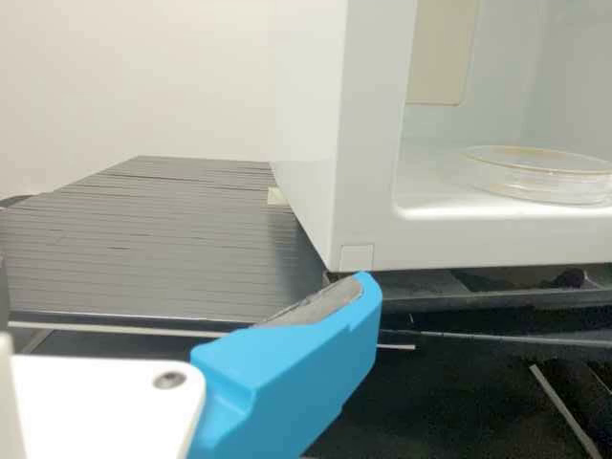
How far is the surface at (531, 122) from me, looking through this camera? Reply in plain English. The camera is separated from the surface at (531, 122) by 48.9 cm.
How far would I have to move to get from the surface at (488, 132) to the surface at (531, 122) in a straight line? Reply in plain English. The Euclidean distance from the surface at (488, 132) to the surface at (531, 122) measures 4.6 cm.
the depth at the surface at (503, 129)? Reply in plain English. Looking through the camera, the surface at (503, 129) is about 50.1 cm away.
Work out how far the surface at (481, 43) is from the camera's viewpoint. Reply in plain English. The camera sees the surface at (481, 43) at a depth of 47.0 cm.
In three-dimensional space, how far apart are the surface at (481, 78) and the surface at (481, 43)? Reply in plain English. Taking depth into account, the surface at (481, 78) and the surface at (481, 43) are 3.7 cm apart.
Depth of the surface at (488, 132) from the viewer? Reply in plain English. In this image, the depth of the surface at (488, 132) is roughly 50.1 cm.
